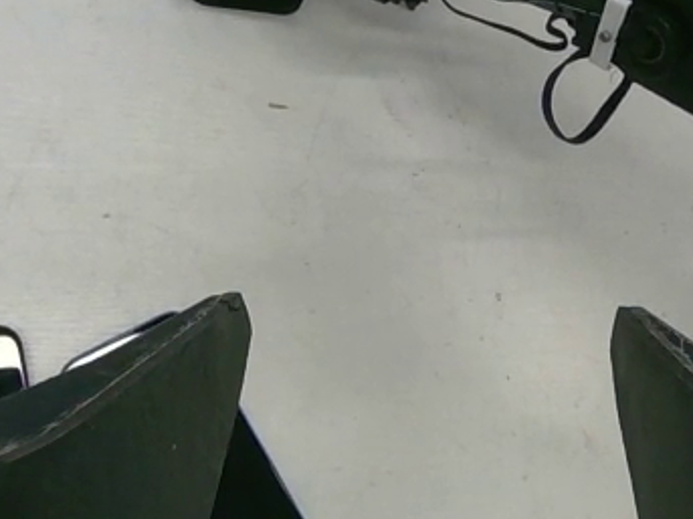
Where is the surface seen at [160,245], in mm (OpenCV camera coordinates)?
(-102, -8, 460)

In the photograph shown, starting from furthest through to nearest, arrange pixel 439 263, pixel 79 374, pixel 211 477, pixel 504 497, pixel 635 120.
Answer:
pixel 635 120 → pixel 439 263 → pixel 504 497 → pixel 211 477 → pixel 79 374

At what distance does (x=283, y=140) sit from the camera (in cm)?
49.8

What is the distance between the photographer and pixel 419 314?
1.608 ft

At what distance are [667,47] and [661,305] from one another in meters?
0.257

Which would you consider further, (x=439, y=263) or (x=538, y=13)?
(x=538, y=13)

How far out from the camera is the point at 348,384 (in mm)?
466

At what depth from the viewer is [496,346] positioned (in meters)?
0.499

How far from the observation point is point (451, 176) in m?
0.525

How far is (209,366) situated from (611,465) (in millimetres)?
426

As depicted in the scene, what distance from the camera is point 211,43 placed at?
1.650 feet

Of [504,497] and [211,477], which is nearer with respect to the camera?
[211,477]

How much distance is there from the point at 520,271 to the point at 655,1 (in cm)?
22.3

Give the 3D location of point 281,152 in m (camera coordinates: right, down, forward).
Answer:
(-0.039, -0.066, 0.496)

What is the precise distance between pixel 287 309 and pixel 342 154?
107mm

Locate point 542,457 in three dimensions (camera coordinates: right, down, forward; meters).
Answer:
(0.122, 0.123, 0.486)

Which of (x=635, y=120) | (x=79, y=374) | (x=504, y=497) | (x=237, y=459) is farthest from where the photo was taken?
(x=635, y=120)

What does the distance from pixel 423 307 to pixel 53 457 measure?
1.356 feet

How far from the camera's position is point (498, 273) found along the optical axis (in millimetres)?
514

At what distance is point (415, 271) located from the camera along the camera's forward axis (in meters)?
0.498

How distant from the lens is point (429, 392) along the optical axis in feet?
1.570

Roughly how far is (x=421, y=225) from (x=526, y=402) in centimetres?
13.1

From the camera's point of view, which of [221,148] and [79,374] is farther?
[221,148]
